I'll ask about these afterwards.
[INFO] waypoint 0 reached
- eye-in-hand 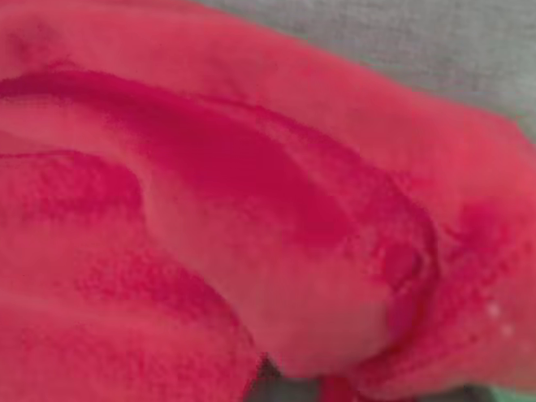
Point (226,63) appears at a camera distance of 0.084 meters.
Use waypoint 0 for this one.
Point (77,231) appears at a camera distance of 0.111 meters.
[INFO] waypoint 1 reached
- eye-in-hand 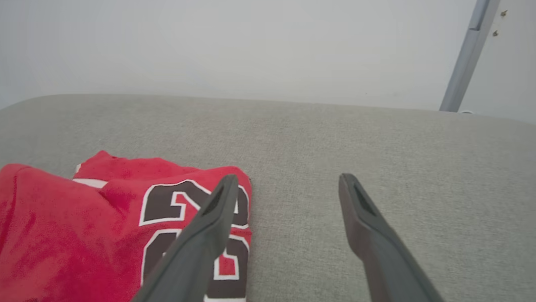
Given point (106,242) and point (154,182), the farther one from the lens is point (154,182).
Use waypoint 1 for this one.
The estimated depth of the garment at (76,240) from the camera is 0.185 meters.
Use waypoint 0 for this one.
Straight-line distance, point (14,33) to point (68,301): 0.064 meters.
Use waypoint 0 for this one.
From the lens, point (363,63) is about 0.088 meters away.
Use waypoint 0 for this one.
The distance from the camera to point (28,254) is 0.116 meters.
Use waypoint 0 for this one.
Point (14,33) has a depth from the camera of 0.098 meters.
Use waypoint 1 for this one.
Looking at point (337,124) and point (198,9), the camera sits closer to point (337,124).
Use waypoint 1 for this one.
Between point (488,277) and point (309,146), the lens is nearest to point (488,277).
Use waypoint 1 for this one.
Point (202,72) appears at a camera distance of 0.642 meters.
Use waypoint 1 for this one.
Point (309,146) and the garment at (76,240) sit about 0.237 meters from each other.
